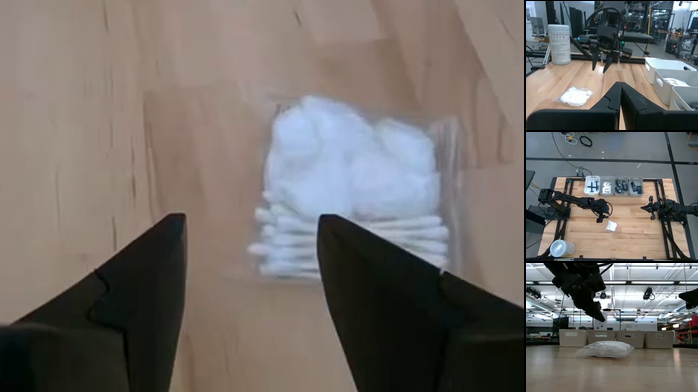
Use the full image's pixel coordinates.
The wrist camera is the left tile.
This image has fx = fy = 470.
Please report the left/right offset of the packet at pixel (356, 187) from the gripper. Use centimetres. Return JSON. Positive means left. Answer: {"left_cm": -5}
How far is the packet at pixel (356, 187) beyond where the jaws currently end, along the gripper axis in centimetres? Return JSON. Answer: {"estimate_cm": 8}
